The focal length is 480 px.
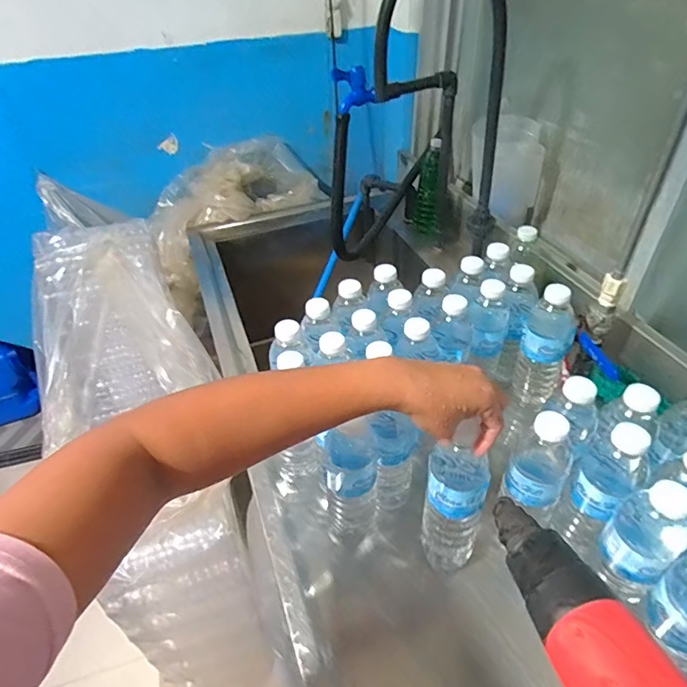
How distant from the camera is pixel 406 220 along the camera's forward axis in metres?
1.222

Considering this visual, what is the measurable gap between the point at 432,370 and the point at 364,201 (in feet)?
3.095

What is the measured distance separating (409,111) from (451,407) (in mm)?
1120

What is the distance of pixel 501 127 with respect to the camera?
1034 millimetres

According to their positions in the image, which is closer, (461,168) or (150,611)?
(150,611)

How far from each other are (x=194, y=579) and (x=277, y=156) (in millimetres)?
1108

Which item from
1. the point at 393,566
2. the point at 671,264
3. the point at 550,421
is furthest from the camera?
the point at 671,264

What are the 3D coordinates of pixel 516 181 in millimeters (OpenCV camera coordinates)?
(371, -347, 1031)

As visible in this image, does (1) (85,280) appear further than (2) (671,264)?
Yes

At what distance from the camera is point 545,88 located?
97.5 centimetres

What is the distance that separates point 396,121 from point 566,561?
3.977ft

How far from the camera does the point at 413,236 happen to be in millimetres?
1212

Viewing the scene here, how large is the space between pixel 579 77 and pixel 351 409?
2.860 feet

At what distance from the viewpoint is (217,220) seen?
4.191 feet

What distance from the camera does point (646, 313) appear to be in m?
0.814

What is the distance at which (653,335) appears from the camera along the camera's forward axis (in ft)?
2.327

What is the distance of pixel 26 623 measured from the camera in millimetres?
219

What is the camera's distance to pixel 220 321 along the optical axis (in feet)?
3.116

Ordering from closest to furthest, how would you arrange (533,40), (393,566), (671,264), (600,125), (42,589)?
(42,589), (393,566), (671,264), (600,125), (533,40)

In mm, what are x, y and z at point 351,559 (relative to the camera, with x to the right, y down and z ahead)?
(11, 274, 608)

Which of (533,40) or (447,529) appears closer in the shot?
(447,529)

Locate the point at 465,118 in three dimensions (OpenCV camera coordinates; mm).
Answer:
(317, -586, 1251)

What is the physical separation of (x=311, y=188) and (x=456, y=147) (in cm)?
42.2
